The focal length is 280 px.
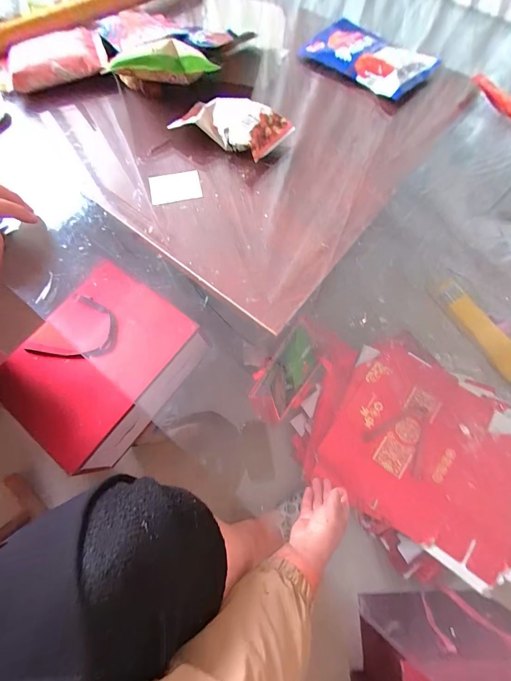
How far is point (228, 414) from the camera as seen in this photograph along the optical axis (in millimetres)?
568

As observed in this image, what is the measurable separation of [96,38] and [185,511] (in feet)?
2.007

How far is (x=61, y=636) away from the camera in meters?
0.185

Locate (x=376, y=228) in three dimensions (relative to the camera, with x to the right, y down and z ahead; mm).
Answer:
(413, -382, 950)

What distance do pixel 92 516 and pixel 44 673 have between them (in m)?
0.084

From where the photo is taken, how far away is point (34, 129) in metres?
0.441

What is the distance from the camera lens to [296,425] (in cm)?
65.8

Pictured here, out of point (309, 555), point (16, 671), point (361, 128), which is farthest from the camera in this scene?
point (361, 128)

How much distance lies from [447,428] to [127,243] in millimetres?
726

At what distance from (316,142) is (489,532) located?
100.3 cm

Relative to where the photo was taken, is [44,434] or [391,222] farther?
[391,222]

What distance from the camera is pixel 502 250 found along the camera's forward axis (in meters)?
0.714

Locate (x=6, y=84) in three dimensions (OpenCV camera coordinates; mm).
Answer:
(-329, -338, 367)

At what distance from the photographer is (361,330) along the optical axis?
3.823 ft

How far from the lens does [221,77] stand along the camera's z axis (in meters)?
0.378

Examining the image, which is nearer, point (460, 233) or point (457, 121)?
point (457, 121)

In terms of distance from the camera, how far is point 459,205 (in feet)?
2.288

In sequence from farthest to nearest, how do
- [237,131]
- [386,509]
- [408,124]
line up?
[408,124] > [386,509] > [237,131]

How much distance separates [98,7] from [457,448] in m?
0.994

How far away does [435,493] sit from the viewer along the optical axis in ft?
1.793

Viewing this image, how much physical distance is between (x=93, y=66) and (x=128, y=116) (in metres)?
0.079

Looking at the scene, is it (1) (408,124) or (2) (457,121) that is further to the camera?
(1) (408,124)

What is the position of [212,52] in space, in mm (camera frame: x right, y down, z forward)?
(-57, -376, 363)
